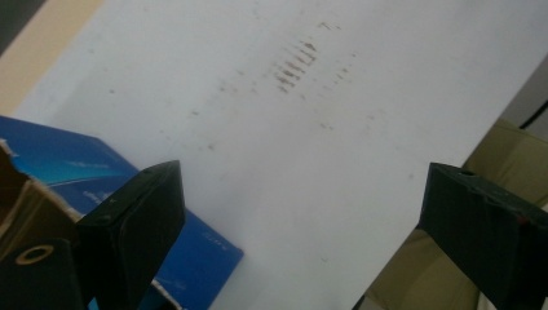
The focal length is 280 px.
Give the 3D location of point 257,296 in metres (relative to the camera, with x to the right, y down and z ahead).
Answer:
(-0.021, 0.174, 0.346)

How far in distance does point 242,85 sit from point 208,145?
0.088 m

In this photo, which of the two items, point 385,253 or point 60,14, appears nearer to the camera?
point 385,253

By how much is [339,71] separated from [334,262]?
0.240m

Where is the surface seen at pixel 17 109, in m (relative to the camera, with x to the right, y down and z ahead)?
(-0.352, -0.064, 0.382)

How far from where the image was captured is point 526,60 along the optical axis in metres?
0.347

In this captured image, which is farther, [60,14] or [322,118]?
[60,14]

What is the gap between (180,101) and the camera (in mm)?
368

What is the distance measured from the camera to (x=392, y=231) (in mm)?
343

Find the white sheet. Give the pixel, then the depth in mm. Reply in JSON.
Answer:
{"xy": [336, 129], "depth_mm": 354}

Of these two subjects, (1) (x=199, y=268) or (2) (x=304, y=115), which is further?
(2) (x=304, y=115)

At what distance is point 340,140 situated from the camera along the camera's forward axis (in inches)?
13.88

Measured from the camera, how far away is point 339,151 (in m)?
0.352

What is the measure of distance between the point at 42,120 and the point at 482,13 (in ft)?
1.953

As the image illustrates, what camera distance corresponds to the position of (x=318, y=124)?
356 mm

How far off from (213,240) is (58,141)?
189 mm

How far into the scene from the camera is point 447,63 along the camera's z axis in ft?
1.155

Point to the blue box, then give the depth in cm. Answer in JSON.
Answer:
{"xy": [71, 160], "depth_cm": 25.9}

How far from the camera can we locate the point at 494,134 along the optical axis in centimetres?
47.5
